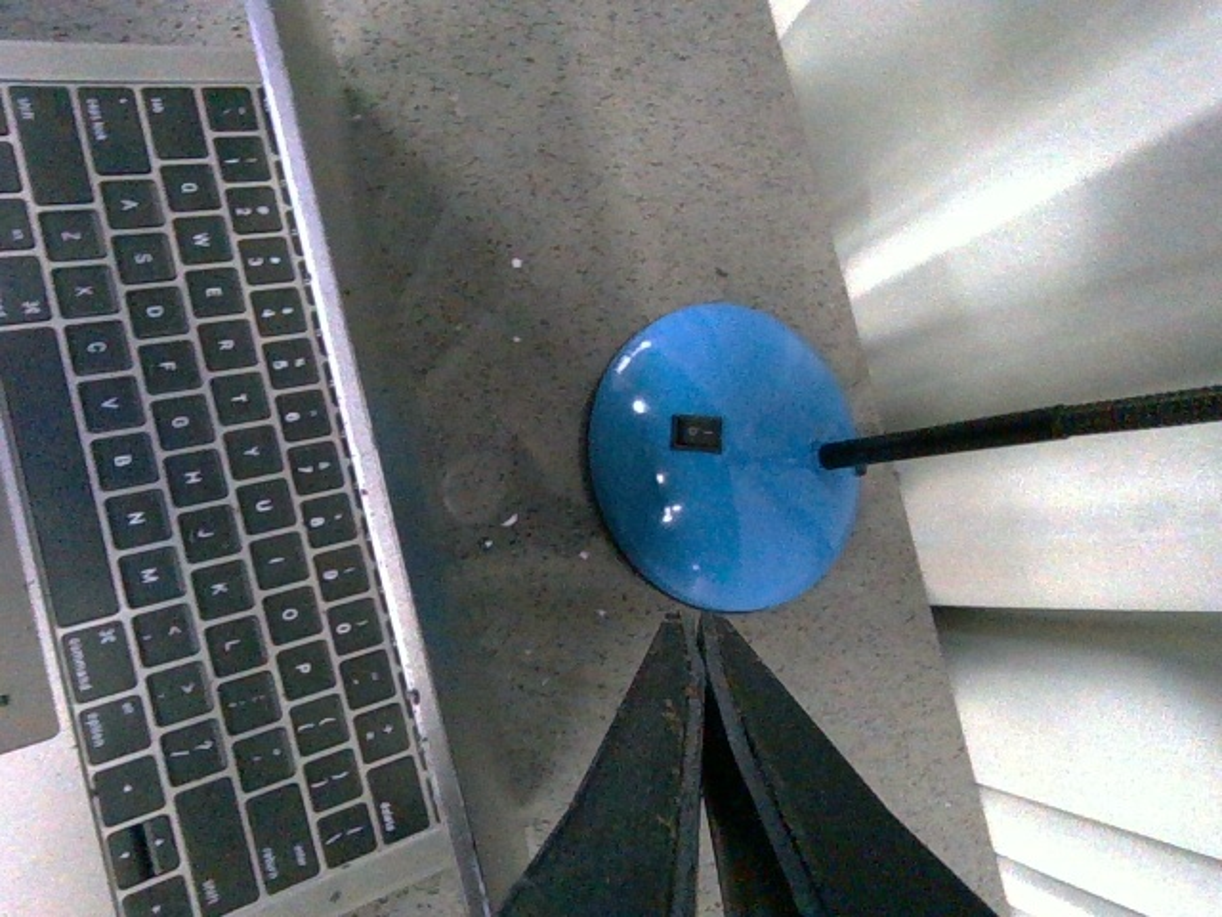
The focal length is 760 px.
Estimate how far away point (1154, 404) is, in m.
0.217
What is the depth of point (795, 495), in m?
0.333
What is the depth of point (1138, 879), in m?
0.317
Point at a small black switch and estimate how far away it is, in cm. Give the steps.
Location: (694, 434)
Endpoints: (673, 433), (720, 433)
Apparent size = 720 − 673 = 47 px
Physical size ≈ 2.0 cm
Distance = focal length × physical size / apparent size = 760 × 2.0 / 47 = 32.3 cm
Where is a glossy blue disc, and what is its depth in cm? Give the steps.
Location: (739, 526)
Endpoints: (589, 457), (816, 457)
Apparent size = 816 − 589 = 227 px
Physical size ≈ 10.3 cm
Distance = focal length × physical size / apparent size = 760 × 10.3 / 227 = 34.5 cm
